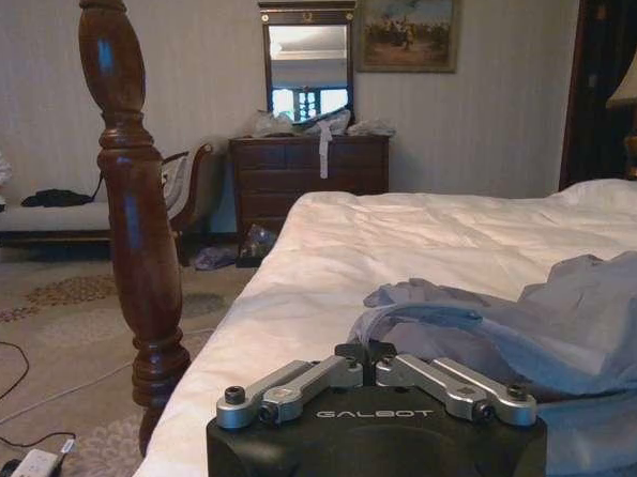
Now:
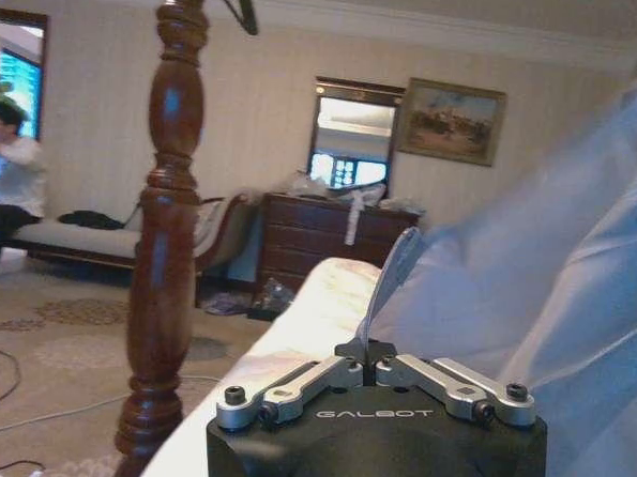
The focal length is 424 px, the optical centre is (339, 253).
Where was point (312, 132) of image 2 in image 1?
[265, 66]
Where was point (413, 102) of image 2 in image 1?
[365, 15]
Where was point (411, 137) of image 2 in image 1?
[369, 54]
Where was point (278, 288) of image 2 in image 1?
[262, 233]
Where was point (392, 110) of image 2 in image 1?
[344, 28]
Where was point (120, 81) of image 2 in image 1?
[47, 42]
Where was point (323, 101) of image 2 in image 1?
[271, 29]
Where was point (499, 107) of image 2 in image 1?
[455, 5]
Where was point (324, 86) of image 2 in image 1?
[269, 12]
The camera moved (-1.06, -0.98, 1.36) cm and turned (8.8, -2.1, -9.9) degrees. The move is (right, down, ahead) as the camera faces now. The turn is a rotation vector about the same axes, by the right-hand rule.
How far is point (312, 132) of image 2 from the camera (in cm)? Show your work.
Match in image 1: (265, 66)
Lens distortion: small
Without the rotation = (265, 66) rotated by (-8.8, 2.1, 9.9) degrees = (310, 132)
Disparity in x = 310 - 312 = -2 px, too small to triangulate
Depth: about 353.5 cm
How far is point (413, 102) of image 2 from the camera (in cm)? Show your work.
Match in image 1: (365, 15)
Lens distortion: small
Without the rotation = (365, 15) rotated by (-8.8, 2.1, 9.9) degrees = (411, 102)
Disparity in x = 411 - 413 = -2 px, too small to triangulate
Depth: about 352.2 cm
